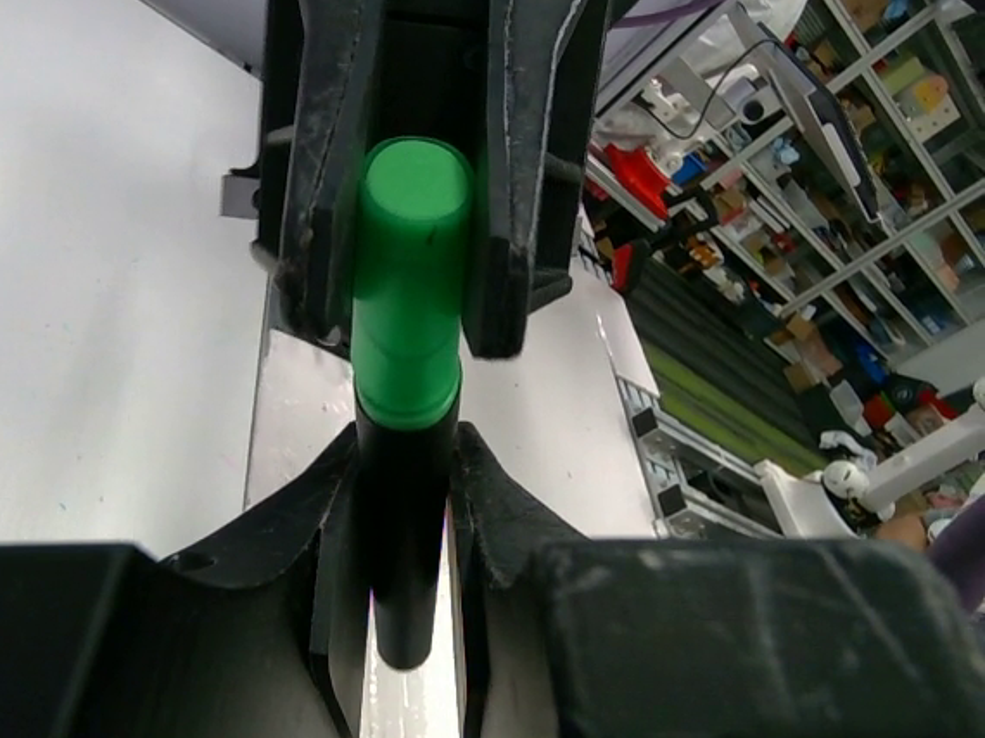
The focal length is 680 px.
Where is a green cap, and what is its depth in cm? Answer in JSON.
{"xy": [415, 190], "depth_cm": 8.5}
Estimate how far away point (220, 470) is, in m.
0.395
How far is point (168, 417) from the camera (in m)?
0.392
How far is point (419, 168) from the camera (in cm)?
8.7
